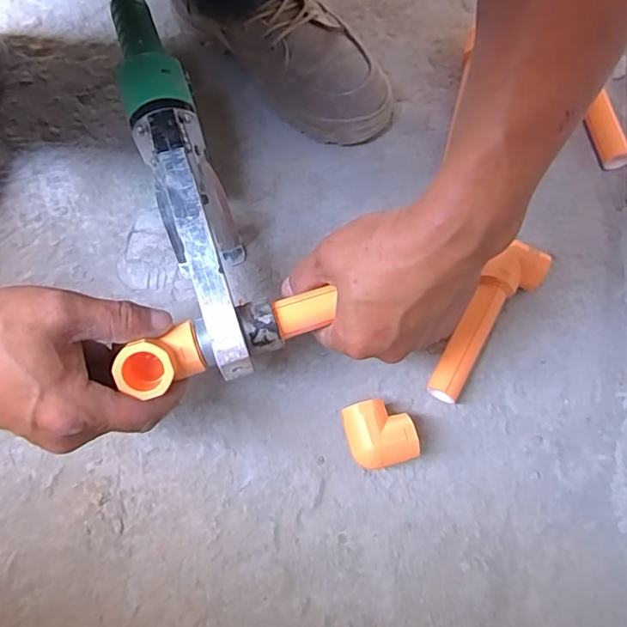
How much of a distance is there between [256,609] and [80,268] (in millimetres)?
320

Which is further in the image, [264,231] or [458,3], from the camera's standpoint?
[458,3]

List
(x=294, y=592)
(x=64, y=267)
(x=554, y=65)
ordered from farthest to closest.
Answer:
(x=64, y=267) > (x=294, y=592) > (x=554, y=65)

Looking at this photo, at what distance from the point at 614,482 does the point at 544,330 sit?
13.0 cm

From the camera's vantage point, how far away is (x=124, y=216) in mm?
488

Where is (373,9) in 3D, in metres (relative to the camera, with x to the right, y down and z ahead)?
(0.068, -0.346, 0.586)

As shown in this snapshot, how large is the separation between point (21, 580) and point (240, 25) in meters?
0.495

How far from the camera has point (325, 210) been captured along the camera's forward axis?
0.489 meters

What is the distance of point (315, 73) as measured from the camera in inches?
18.66

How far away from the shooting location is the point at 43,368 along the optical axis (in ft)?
0.877

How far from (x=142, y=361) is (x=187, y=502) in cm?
13.1

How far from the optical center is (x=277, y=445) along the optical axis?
16.07 inches

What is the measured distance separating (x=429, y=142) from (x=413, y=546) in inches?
14.80

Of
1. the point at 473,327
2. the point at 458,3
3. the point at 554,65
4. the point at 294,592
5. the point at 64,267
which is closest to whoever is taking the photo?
the point at 554,65

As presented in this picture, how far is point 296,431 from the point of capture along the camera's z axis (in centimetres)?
41.3

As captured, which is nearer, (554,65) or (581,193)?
(554,65)

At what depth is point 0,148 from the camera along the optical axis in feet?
1.685

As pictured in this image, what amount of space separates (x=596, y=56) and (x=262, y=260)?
29.8cm

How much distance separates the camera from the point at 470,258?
0.927 ft

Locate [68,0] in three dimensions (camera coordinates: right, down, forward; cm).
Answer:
(-28.2, -36.0, 59.1)

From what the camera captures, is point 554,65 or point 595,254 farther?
point 595,254

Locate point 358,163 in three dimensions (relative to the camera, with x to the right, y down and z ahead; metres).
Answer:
(0.045, -0.149, 0.512)

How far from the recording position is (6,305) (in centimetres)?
27.1
